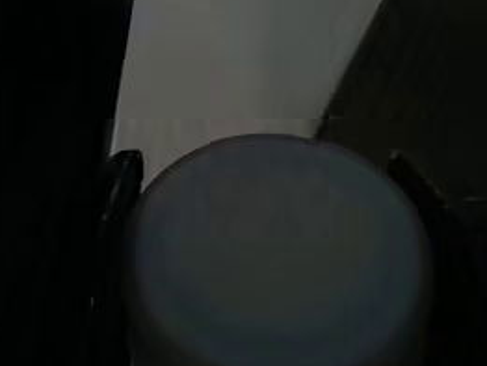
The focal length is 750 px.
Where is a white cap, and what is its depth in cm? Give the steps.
Location: (277, 255)
Opposite edges: (127, 302), (428, 302)
Apparent size = 428 - 127 = 301 px
True size ≈ 3.3 cm
Distance = focal length * true size / apparent size = 750 * 3.3 / 301 = 8.2 cm
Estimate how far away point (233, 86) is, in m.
0.538
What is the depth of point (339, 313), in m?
0.079
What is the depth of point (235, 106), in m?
0.554
